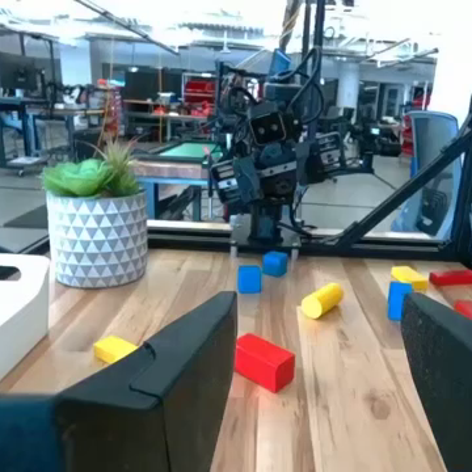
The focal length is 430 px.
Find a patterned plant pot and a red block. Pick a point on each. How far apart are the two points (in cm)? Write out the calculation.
Patterned plant pot: at (97, 224), depth ≈ 56.2 cm
Red block: at (264, 366), depth ≈ 40.3 cm
Offset in the image plane ≈ 26.9 cm
Depth offset = 56.2 - 40.3 = 15.9 cm
Distance = sqrt(offset in the image plane^2 + depth offset^2) = sqrt(26.9^2 + 15.9^2) = 31.2 cm
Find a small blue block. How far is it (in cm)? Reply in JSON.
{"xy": [249, 282], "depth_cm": 61.1}
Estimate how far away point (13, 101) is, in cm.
470.6
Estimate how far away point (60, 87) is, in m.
4.66
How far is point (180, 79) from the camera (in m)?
4.59
